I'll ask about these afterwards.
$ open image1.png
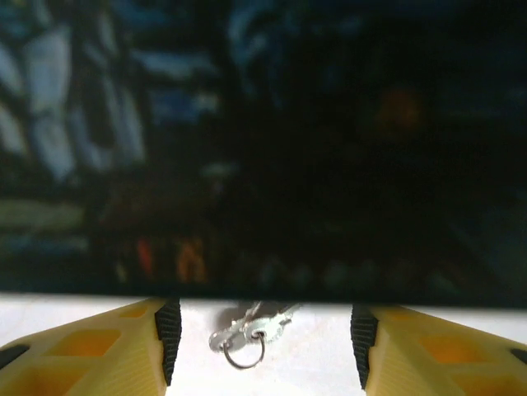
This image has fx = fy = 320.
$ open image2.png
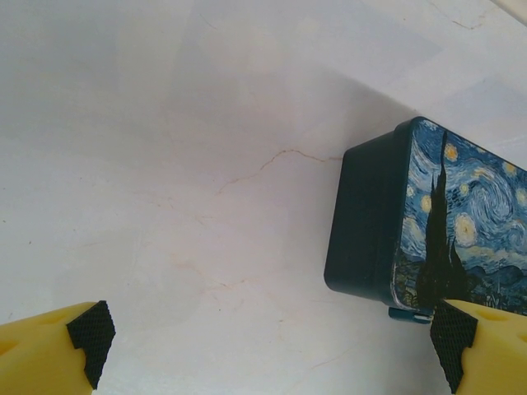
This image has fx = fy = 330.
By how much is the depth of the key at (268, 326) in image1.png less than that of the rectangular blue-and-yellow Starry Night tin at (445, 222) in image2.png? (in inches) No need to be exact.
4 inches.
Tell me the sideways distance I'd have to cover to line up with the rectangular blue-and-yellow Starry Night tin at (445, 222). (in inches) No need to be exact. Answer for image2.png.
Right 5 inches.
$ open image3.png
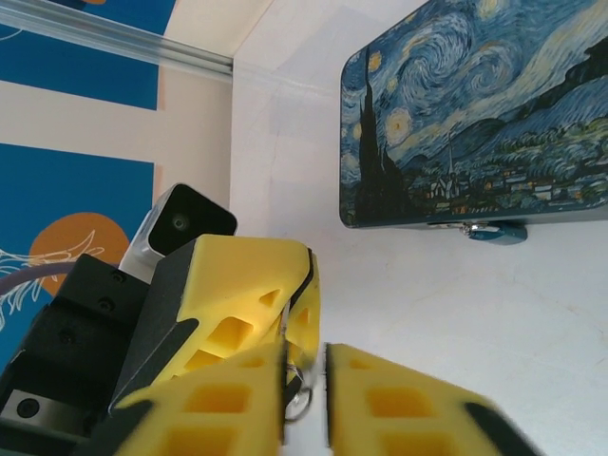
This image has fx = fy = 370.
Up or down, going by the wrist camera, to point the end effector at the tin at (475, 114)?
Up.
